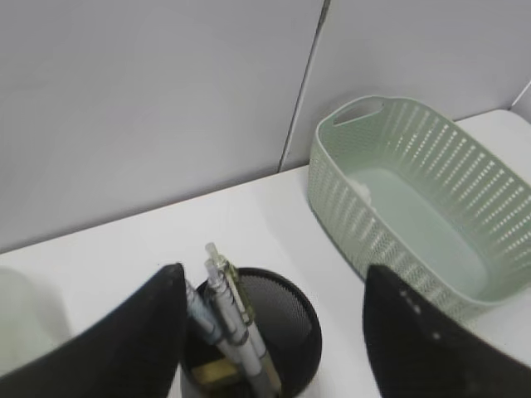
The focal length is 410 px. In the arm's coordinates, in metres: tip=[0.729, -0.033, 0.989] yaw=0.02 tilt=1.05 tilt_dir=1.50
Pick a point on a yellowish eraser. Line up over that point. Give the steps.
Yellowish eraser: at (214, 376)
Spot straight below the gripper: below the picture
Error right in the picture ~ -0.009 m
Error up in the picture ~ 0.021 m
Picture right, in the arm's axes = (cos(yaw), sin(yaw)) = (cos(0.02), sin(0.02)) = (1.000, 0.020)
Picture up, in the arm's axes = (-sin(yaw), cos(yaw)) = (-0.020, 1.000)
Move = error right * picture right + error up * picture up = -0.009 * (1.000, 0.020) + 0.021 * (-0.020, 1.000) = (-0.009, 0.021) m
New position = tip + move = (0.729, -0.033) + (-0.009, 0.021) = (0.720, -0.012) m
Length of the move = sqrt((-0.009)**2 + 0.021**2) = 0.023 m
Already lined up (within 0.02 m)? 0.023 >= 0.02, so no
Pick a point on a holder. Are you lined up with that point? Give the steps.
Holder: at (290, 318)
Spot straight below the gripper: below the picture
Error right in the picture ~ 0.038 m
Error up in the picture ~ 0.052 m
Picture right, in the arm's axes = (cos(yaw), sin(yaw)) = (cos(0.02), sin(0.02)) = (1.000, 0.020)
Picture up, in the arm's axes = (-sin(yaw), cos(yaw)) = (-0.020, 1.000)
Move = error right * picture right + error up * picture up = 0.038 * (1.000, 0.020) + 0.052 * (-0.020, 1.000) = (0.037, 0.053) m
New position = tip + move = (0.729, -0.033) + (0.037, 0.053) = (0.766, 0.020) m
Length of the move = sqrt(0.037**2 + 0.053**2) = 0.065 m
Lined up (within 0.02 m)? 0.065 >= 0.02, so no
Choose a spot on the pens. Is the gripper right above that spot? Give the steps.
Pens: at (241, 332)
Spot straight below the gripper: below the picture
Error right in the picture ~ 0.005 m
Error up in the picture ~ 0.038 m
Picture right, in the arm's axes = (cos(yaw), sin(yaw)) = (cos(0.02), sin(0.02)) = (1.000, 0.020)
Picture up, in the arm's axes = (-sin(yaw), cos(yaw)) = (-0.020, 1.000)
Move = error right * picture right + error up * picture up = 0.005 * (1.000, 0.020) + 0.038 * (-0.020, 1.000) = (0.004, 0.038) m
New position = tip + move = (0.729, -0.033) + (0.004, 0.038) = (0.733, 0.005) m
Length of the move = sqrt(0.004**2 + 0.038**2) = 0.038 m
Lined up (within 0.02 m)? 0.038 >= 0.02, so no
